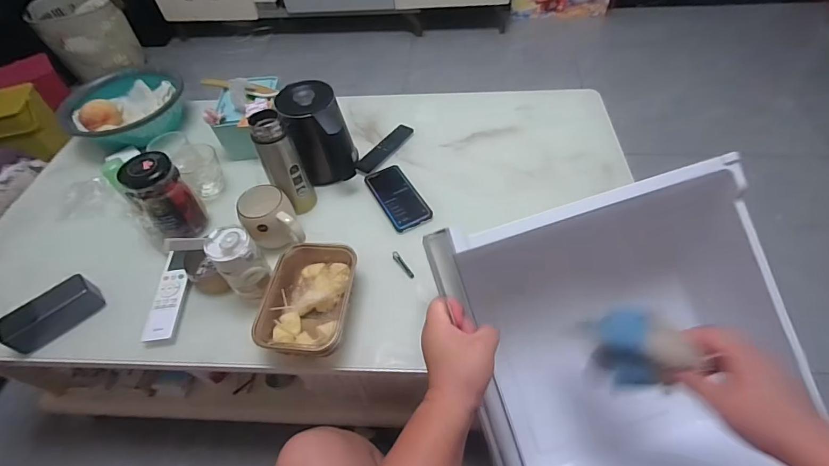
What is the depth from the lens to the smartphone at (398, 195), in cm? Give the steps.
Edge pixels: (381, 169), (417, 225)
Real size across the line of sight ~ 13.1 cm
Apparent size = sqrt((417 - 381)**2 + (225 - 169)**2) = 67 px
Focal length ~ 410 px
Depth = focal length * real size / apparent size = 410 * 13.1 / 67 = 80.2 cm
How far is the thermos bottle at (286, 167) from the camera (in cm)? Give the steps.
Edge pixels: (256, 112), (305, 213)
Real size across the line of sight ~ 20.1 cm
Apparent size = sqrt((305 - 256)**2 + (213 - 112)**2) = 112 px
Depth = focal length * real size / apparent size = 410 * 20.1 / 112 = 73.6 cm
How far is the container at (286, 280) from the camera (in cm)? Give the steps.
Edge pixels: (319, 242), (290, 354)
Real size across the line of sight ~ 18.1 cm
Apparent size = sqrt((319 - 290)**2 + (354 - 242)**2) = 116 px
Depth = focal length * real size / apparent size = 410 * 18.1 / 116 = 64.0 cm
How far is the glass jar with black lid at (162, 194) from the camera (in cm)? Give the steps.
Edge pixels: (135, 156), (192, 238)
Real size across the line of sight ~ 17.8 cm
Apparent size = sqrt((192 - 135)**2 + (238 - 156)**2) = 100 px
Depth = focal length * real size / apparent size = 410 * 17.8 / 100 = 73.0 cm
